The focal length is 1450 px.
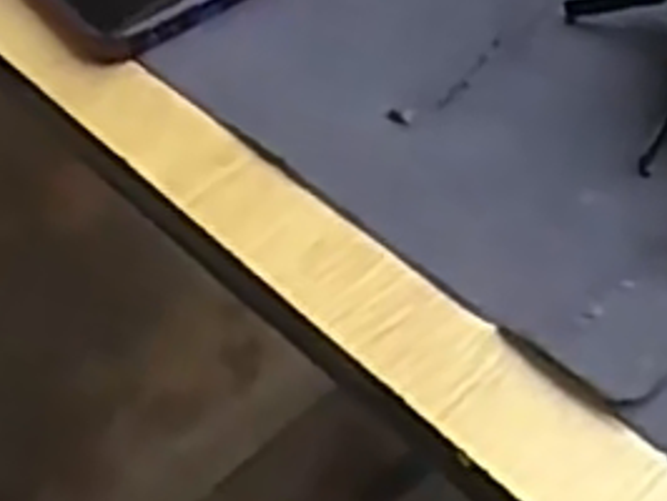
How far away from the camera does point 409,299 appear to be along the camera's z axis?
0.390 m

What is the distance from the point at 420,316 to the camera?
1.265 feet

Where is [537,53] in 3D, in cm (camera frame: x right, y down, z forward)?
(6.2, -6.0, 44.0)

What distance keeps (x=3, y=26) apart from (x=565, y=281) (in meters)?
0.212

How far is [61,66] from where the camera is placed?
0.464 m

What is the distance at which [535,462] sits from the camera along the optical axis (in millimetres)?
352

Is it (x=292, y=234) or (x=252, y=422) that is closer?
(x=292, y=234)

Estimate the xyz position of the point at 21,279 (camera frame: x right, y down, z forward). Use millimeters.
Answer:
(-152, 14, 726)

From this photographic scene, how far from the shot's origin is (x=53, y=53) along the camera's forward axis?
46.8 centimetres

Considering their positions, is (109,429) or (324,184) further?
(109,429)

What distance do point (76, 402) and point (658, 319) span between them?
0.498 m

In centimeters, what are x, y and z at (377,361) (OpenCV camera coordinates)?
(1.1, 2.9, 37.9)

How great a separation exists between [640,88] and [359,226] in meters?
0.093

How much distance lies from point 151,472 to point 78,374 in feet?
0.399

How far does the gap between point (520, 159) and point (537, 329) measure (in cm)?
6.3

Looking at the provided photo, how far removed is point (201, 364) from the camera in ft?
2.842

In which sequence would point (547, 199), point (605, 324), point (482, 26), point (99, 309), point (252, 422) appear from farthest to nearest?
point (252, 422) → point (99, 309) → point (482, 26) → point (547, 199) → point (605, 324)

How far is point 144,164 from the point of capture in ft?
1.412

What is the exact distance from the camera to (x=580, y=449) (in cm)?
35.1

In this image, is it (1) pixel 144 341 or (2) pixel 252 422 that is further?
(2) pixel 252 422

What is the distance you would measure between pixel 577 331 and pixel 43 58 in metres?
0.201

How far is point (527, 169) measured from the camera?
1.351ft

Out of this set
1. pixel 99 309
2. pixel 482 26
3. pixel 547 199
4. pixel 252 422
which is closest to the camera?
pixel 547 199
